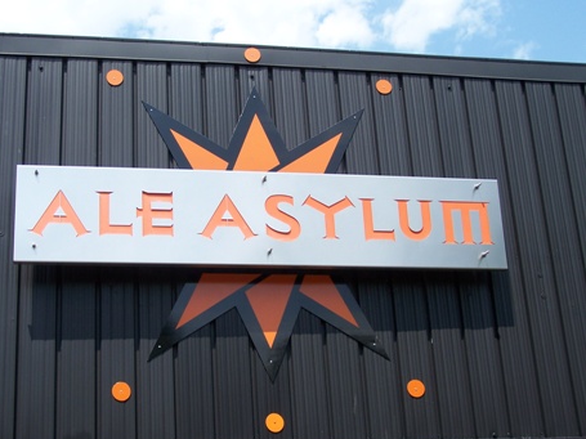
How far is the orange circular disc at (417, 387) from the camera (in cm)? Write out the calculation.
Opposite edges: (415, 378), (415, 399)
Actual size ≈ 15.2 cm
Size in the image = 399 - 378 = 21 px
Focal length ≈ 980 px
Distance = focal length · actual size / size in the image = 980 · 15.2 / 21 = 709.3 cm
